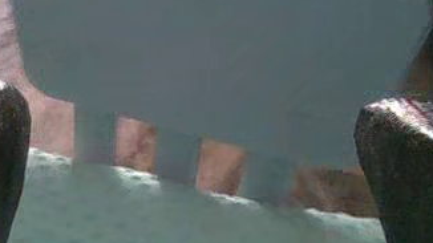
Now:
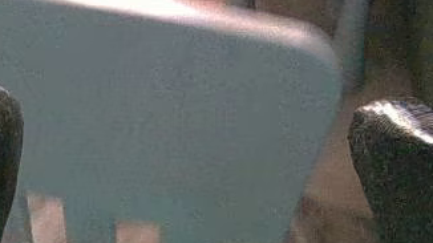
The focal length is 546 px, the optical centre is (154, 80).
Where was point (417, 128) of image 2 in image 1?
on the gripper
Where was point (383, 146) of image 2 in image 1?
on the gripper
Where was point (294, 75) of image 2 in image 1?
[392, 3]
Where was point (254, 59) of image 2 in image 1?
out of view
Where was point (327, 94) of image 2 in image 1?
[420, 21]
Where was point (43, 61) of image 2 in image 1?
out of view
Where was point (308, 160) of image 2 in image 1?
[395, 81]
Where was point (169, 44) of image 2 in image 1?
out of view
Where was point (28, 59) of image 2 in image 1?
out of view
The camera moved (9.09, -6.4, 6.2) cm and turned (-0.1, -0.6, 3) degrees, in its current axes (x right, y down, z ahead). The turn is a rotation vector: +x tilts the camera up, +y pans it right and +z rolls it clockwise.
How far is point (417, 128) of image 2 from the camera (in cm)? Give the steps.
Match in image 1: it moves with the camera, so can't triangulate
Depth ≈ 8.2 cm
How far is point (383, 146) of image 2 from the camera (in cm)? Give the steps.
Match in image 1: it moves with the camera, so can't triangulate
Depth ≈ 9.0 cm
